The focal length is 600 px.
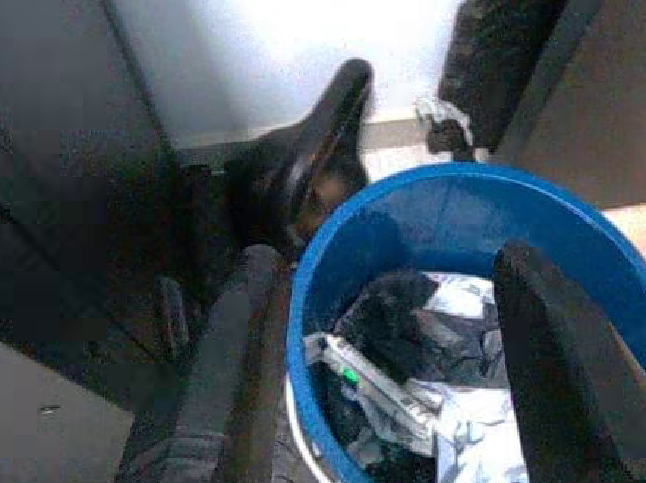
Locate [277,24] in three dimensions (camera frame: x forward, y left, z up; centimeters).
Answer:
(64.4, 5.0, 24.0)

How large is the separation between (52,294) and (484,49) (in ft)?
1.826

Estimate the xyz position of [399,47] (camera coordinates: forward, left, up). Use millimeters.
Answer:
(705, -93, 236)

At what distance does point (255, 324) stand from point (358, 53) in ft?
2.202

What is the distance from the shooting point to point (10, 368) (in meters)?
0.243

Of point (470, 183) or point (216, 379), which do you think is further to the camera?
point (470, 183)

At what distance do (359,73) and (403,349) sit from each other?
0.307 m

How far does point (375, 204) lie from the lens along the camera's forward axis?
0.548 m

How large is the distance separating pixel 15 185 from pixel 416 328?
1.242ft

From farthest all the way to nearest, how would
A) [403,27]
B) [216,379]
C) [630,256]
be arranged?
[403,27], [630,256], [216,379]

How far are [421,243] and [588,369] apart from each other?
1.903 ft

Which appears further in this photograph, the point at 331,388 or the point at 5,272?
the point at 331,388

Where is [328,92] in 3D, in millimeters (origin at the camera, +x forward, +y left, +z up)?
(647, -7, 164)

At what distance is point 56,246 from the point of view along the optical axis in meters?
0.294

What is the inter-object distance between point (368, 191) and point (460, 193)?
94 mm

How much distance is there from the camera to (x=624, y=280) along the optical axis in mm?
513

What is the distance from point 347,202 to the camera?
0.538m

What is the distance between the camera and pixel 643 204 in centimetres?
84.0

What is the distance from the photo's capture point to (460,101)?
0.758 metres

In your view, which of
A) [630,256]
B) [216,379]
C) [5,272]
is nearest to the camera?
[216,379]

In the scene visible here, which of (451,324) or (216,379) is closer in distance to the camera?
(216,379)

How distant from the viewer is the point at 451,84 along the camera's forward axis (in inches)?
28.94

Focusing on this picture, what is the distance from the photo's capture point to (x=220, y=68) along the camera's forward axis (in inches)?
27.33
